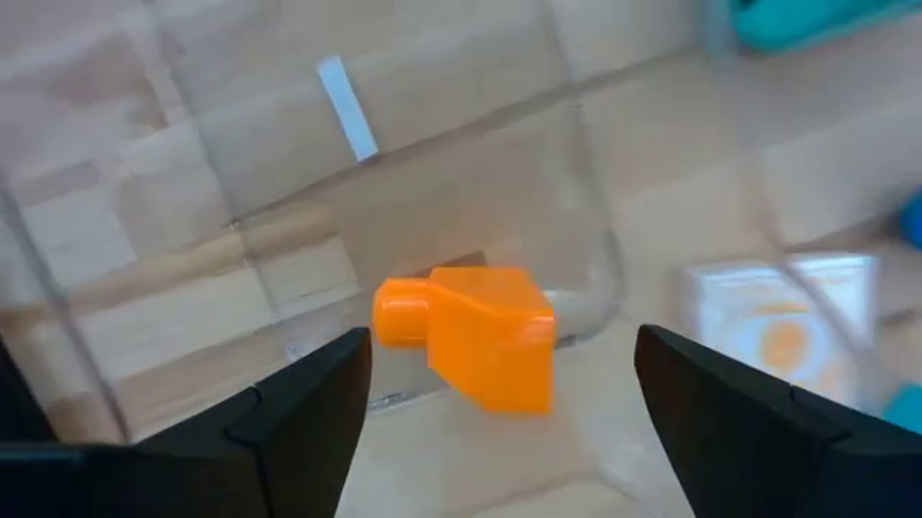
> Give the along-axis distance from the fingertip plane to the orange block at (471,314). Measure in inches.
0.7 inches
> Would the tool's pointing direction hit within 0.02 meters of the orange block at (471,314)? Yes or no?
Yes
